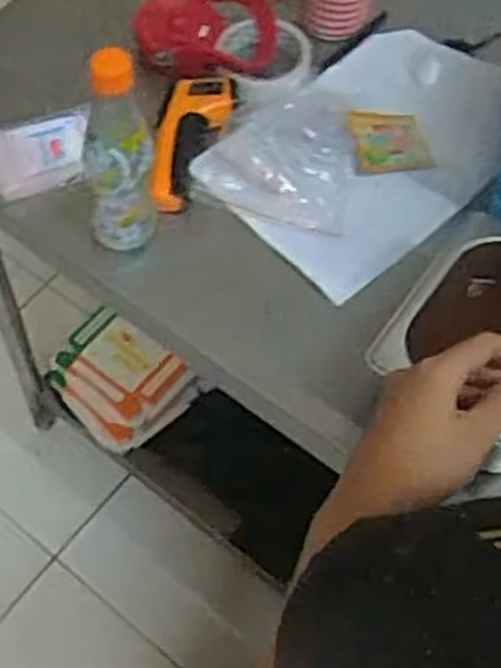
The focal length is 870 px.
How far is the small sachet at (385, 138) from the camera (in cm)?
84.8
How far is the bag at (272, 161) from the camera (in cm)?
85.5
